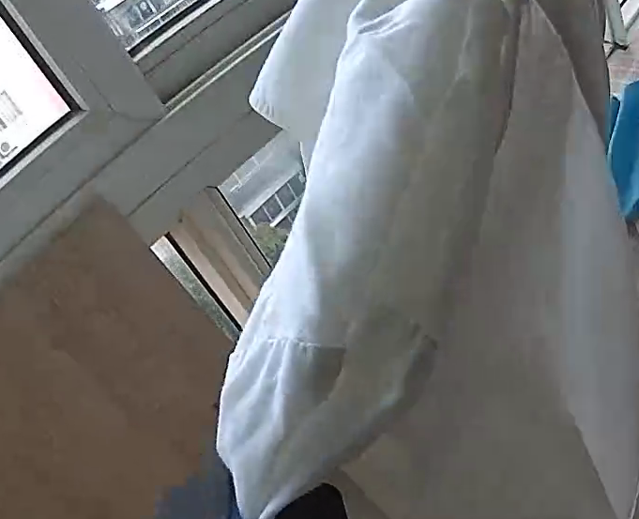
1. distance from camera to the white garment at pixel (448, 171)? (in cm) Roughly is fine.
10
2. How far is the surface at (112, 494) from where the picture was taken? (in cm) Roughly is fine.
44
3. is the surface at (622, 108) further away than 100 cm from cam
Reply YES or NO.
NO
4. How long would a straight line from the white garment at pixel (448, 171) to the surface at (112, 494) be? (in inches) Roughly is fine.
18
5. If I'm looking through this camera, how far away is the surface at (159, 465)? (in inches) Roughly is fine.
18
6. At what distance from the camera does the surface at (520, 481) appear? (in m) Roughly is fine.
0.12
